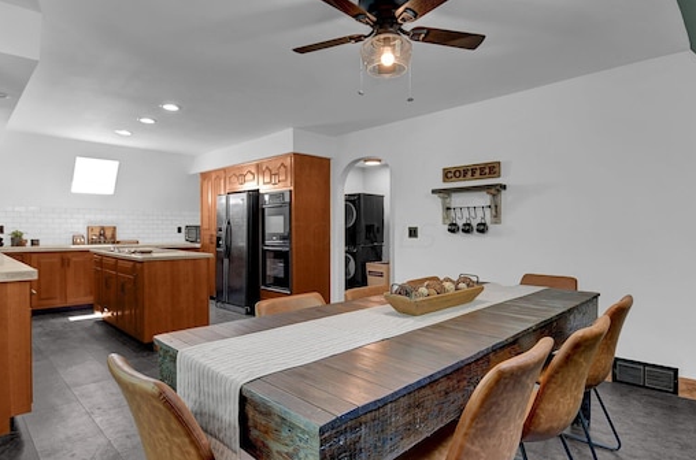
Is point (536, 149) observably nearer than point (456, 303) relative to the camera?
No

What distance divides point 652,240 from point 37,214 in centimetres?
718

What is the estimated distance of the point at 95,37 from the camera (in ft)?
8.46

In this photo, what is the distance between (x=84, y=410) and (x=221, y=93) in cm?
270

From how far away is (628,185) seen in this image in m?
2.98

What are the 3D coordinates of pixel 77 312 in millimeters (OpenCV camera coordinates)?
(-3638, 1118, 5277)

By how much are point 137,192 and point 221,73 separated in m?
4.07

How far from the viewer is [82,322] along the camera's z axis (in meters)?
4.73

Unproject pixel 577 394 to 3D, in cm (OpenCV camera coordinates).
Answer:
(85, 61, 145)

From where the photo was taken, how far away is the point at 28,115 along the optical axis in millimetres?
4420

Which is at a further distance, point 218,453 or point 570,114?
point 570,114

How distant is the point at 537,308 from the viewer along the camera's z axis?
1881mm

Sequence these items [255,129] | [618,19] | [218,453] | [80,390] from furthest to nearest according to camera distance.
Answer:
[255,129] > [80,390] > [618,19] > [218,453]

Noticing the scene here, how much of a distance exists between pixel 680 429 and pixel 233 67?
12.5 feet

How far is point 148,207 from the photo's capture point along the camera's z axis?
21.6ft

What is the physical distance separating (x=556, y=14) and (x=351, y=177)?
17.0 ft

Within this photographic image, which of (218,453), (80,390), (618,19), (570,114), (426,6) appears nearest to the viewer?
(218,453)

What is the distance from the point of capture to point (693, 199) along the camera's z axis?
2729mm

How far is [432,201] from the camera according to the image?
4152mm

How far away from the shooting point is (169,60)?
293 cm

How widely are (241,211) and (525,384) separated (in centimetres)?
482

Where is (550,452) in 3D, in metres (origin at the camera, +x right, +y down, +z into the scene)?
(1.07, 1.18, 2.06)
